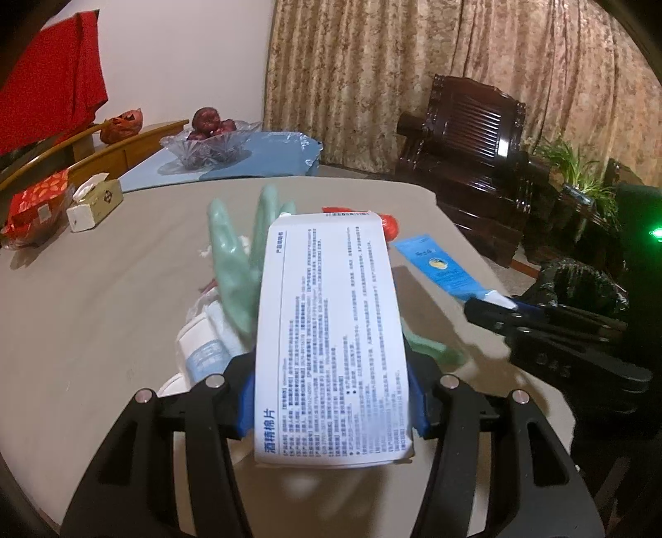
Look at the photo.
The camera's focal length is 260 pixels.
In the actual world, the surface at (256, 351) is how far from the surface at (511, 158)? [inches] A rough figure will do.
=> about 71 inches
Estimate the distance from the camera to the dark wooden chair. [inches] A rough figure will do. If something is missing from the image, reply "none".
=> about 54 inches
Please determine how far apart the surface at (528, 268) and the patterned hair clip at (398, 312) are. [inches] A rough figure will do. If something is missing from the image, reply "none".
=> none
